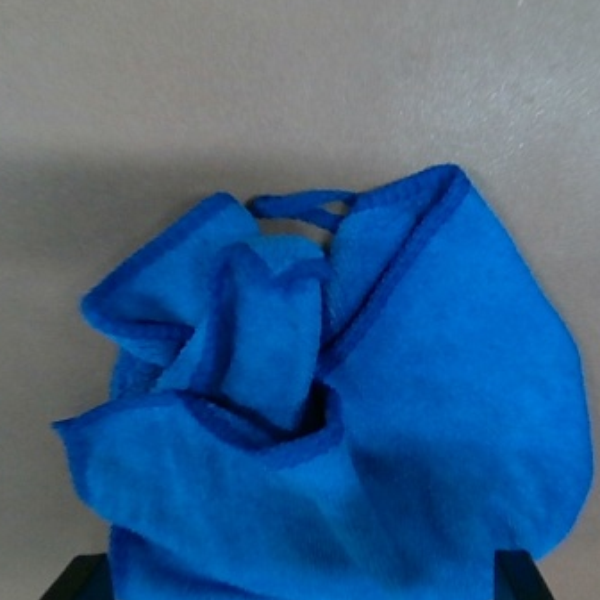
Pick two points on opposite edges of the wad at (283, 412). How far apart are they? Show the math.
Actual size ~ 15.7 cm
Endpoints: (63, 441), (582, 373)
Size in pixels = sqrt((582 - 63)**2 + (441 - 373)**2) = 523 px
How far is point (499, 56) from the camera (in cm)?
19.8
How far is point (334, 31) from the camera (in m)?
0.196
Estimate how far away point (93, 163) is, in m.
0.204
